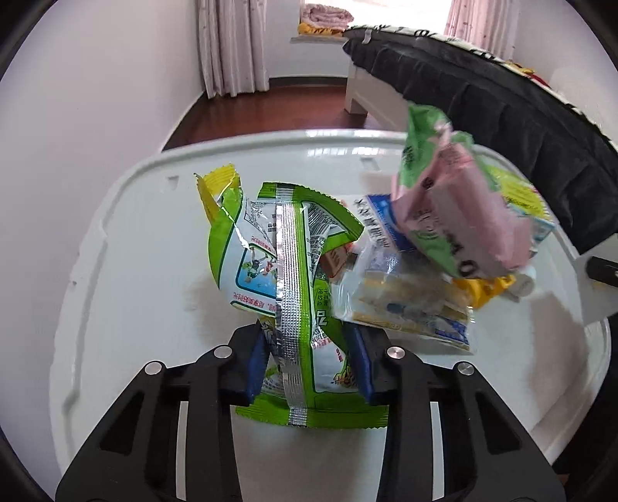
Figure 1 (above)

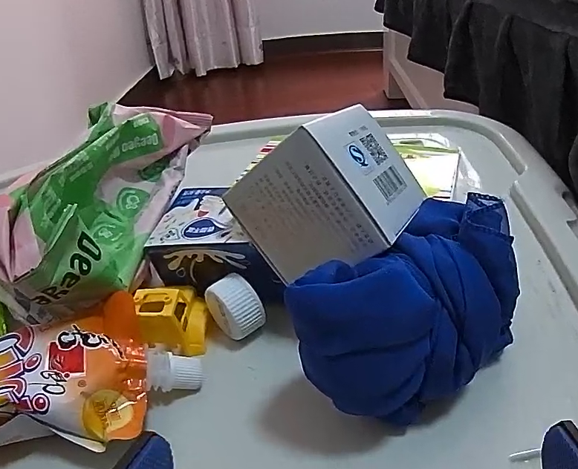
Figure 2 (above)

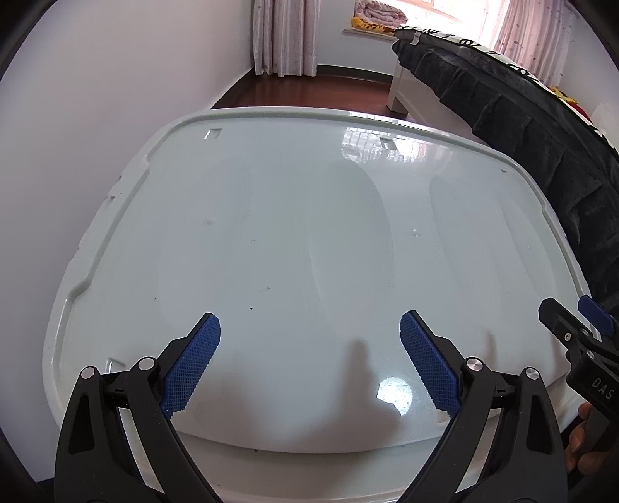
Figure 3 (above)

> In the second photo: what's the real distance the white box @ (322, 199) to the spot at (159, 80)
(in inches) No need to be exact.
Approximately 78 inches
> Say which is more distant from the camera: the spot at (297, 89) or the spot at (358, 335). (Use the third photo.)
The spot at (297, 89)
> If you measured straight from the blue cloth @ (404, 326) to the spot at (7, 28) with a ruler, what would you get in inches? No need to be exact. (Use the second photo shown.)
Approximately 47 inches
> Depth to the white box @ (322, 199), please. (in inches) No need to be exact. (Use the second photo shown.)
Approximately 7 inches
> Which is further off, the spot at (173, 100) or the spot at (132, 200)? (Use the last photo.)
The spot at (173, 100)
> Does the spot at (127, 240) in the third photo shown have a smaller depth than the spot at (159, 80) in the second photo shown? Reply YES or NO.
YES
